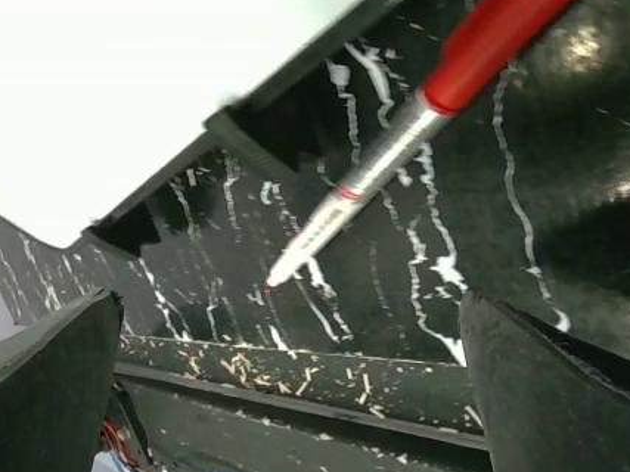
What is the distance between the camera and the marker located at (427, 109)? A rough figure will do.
About 15 centimeters.
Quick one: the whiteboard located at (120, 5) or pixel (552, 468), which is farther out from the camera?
The whiteboard located at (120, 5).
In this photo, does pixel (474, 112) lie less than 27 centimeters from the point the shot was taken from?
Yes.
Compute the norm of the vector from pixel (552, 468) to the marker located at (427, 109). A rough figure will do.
About 9 centimeters.
